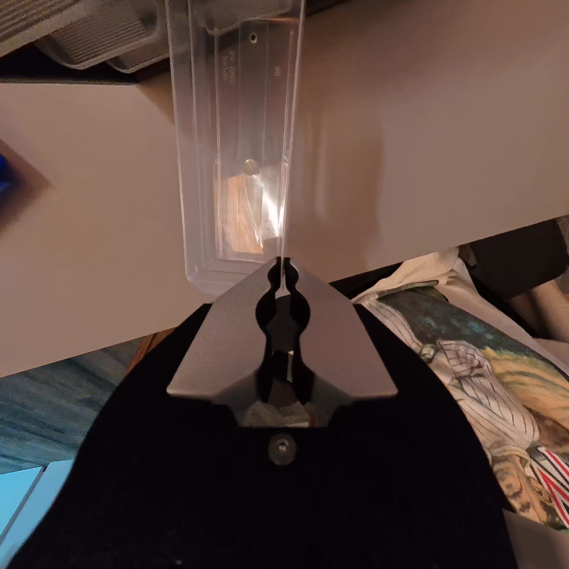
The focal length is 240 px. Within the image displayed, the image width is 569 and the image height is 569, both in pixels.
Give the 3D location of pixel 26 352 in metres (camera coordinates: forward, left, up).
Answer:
(0.396, 0.428, -0.112)

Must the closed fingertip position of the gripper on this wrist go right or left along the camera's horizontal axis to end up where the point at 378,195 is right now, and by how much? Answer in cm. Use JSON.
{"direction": "right", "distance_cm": 9.8}

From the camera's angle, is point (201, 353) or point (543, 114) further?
point (543, 114)

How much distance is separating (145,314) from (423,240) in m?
0.385

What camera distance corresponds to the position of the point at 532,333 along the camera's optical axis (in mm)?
444

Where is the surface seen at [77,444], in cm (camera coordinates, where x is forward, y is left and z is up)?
(255.7, 221.7, -171.9)

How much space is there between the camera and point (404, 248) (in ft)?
0.949

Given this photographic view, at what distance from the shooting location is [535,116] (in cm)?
20.8

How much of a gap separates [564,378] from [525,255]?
167mm

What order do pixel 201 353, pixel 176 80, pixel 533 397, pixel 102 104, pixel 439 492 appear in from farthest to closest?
pixel 533 397 → pixel 102 104 → pixel 176 80 → pixel 201 353 → pixel 439 492

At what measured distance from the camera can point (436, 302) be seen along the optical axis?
1.172ft

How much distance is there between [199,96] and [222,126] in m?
0.021

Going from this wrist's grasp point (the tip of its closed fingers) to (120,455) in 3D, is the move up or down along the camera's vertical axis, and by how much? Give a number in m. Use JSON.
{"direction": "down", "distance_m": 0.052}

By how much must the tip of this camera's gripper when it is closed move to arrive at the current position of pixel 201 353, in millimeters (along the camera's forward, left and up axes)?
(-77, 27, -36)

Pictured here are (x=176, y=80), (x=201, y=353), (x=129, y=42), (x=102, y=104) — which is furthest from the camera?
(x=102, y=104)

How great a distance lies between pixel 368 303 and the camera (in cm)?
40.3

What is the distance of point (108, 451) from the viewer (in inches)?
2.08

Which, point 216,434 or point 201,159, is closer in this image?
point 216,434

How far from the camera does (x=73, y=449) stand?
262.9 centimetres

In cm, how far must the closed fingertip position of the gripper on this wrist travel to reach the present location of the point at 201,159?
9.2

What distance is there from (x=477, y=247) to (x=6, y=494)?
4717 millimetres

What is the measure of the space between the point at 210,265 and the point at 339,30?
0.637ft

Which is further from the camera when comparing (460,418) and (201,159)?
(201,159)

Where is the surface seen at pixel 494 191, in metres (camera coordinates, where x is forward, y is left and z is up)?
(0.248, -0.219, 0.097)

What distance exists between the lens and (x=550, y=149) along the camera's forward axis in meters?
0.225

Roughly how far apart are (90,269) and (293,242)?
0.253 m

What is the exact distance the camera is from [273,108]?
16.3 cm
